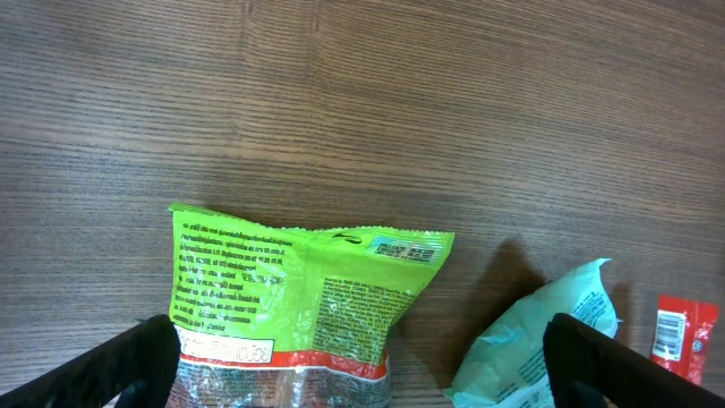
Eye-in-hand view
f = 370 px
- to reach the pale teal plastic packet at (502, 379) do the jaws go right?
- Yep.
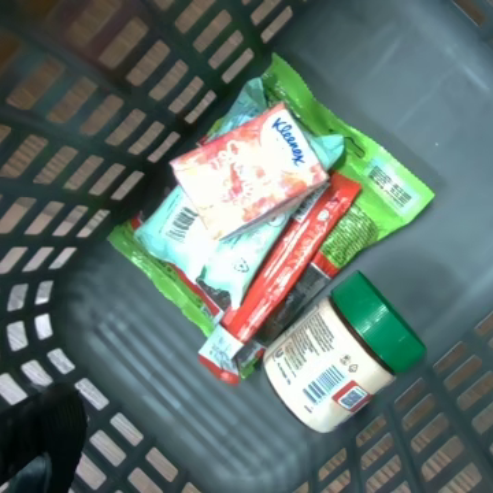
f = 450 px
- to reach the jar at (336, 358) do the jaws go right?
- Yep.
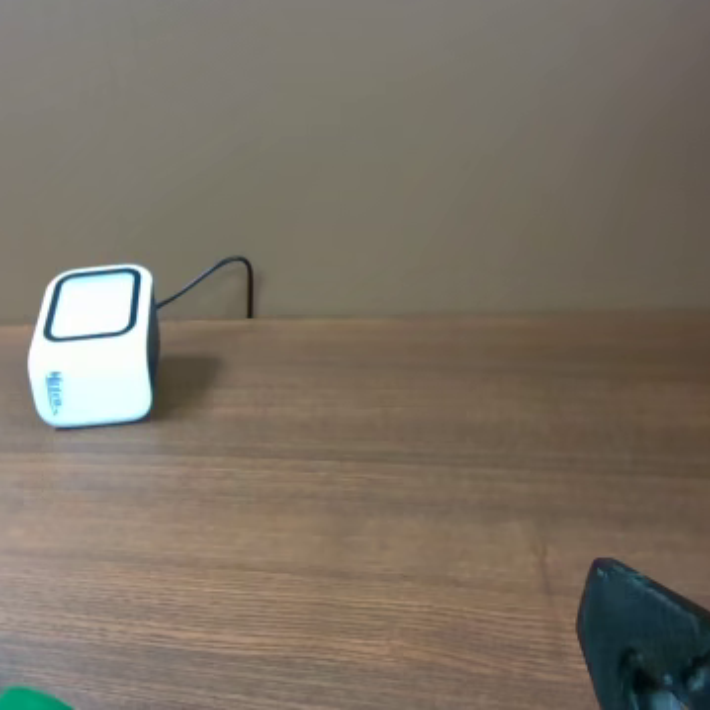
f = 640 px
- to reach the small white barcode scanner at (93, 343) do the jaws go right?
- Nope.
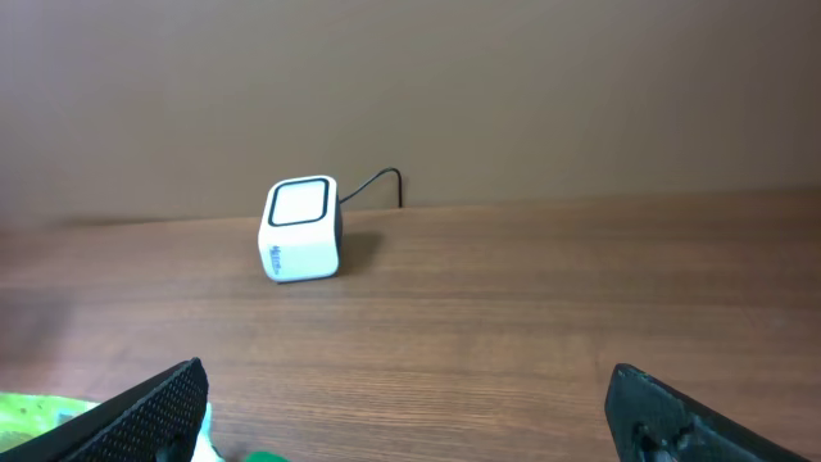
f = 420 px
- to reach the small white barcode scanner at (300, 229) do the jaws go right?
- Nope.
